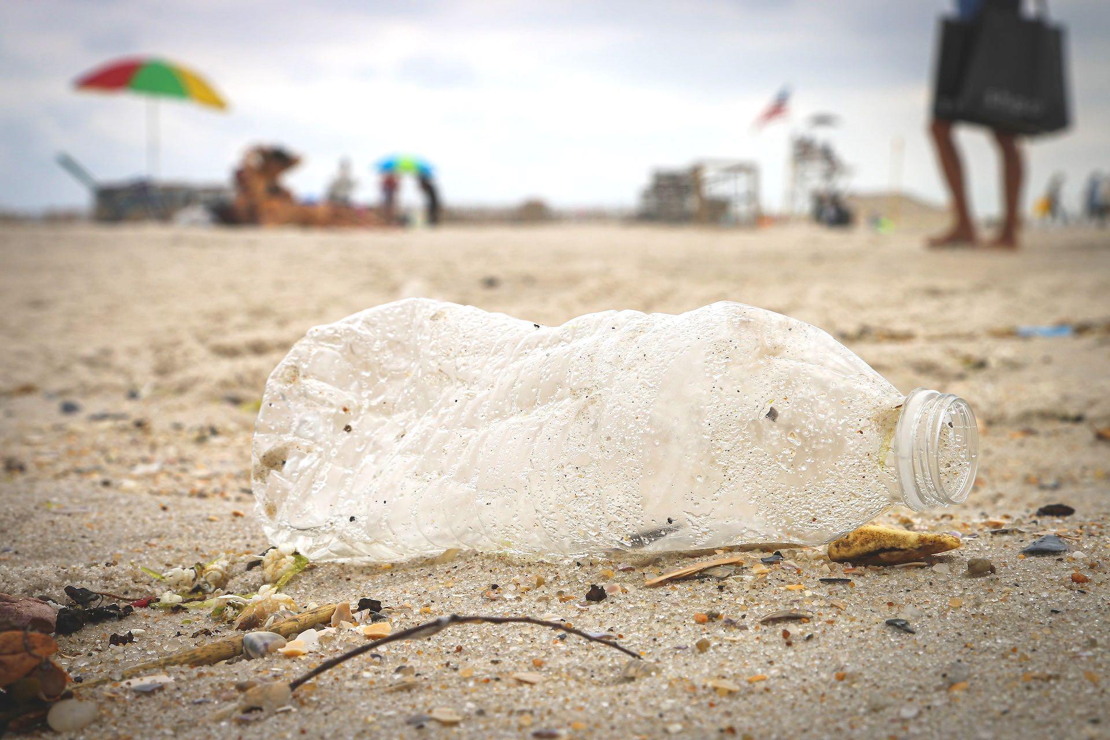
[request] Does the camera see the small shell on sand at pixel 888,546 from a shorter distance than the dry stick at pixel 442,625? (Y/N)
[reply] N
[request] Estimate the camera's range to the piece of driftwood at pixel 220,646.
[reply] 27.0 centimeters
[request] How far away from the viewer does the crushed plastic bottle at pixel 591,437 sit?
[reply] 30.4 centimeters
